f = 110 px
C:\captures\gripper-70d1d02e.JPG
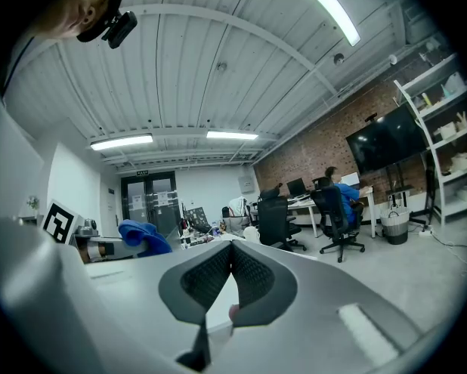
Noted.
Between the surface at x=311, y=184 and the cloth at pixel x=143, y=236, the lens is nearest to the cloth at pixel x=143, y=236.
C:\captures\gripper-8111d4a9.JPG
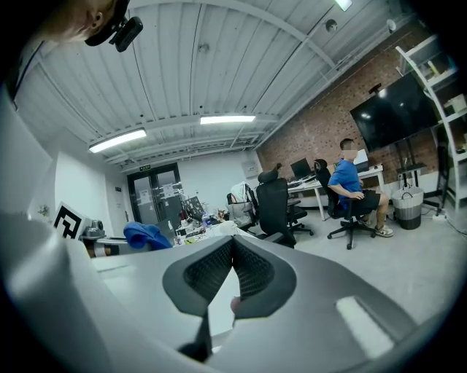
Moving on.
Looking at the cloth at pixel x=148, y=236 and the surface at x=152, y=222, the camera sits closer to the cloth at pixel x=148, y=236.
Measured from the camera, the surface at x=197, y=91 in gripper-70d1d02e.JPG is 5ft away.
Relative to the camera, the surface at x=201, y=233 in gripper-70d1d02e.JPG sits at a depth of 5ft.
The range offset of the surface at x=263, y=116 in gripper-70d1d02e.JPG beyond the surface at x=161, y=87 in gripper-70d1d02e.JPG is 4ft.
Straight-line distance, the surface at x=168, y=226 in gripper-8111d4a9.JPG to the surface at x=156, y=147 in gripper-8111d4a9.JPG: 9ft.
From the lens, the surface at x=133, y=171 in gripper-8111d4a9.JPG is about 11ft away.
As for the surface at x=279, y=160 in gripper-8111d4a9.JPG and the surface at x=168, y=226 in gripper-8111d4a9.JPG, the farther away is the surface at x=279, y=160 in gripper-8111d4a9.JPG.
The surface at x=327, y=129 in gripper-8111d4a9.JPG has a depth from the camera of 6ft.
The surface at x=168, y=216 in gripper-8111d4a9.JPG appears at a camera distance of 11ft.
